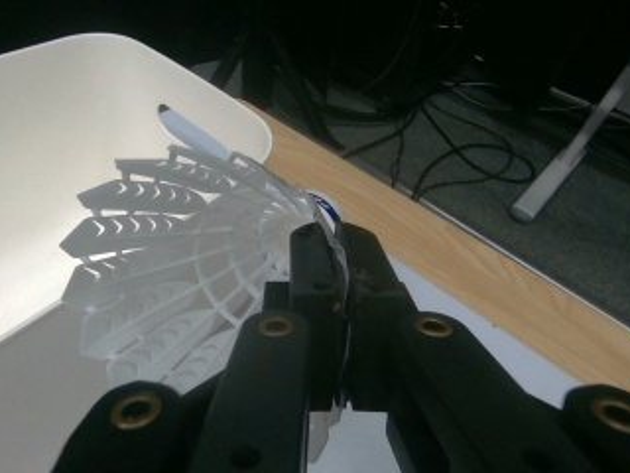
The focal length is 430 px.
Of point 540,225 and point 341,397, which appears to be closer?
point 341,397

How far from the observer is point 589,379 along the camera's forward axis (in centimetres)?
35.1

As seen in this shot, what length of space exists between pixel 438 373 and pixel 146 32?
4.636 ft

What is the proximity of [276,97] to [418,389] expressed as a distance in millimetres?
1593

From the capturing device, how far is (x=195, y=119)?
281mm

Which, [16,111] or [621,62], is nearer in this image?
[16,111]

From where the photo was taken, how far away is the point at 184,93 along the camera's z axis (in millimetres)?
276

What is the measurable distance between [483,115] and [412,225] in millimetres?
1434

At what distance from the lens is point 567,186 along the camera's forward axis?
1461mm

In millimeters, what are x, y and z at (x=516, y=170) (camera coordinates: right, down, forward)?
(678, -223, 1486)

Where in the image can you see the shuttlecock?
(164, 265)

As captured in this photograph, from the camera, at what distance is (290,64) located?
1393mm

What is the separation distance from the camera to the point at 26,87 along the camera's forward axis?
270mm

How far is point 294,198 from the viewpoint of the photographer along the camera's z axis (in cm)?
15.3

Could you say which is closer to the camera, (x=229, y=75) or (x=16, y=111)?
(x=16, y=111)

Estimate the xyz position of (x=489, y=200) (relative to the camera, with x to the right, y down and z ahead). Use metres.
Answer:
(0.543, -0.114, 1.376)

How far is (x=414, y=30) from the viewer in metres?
1.291

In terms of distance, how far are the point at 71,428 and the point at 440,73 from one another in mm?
1774
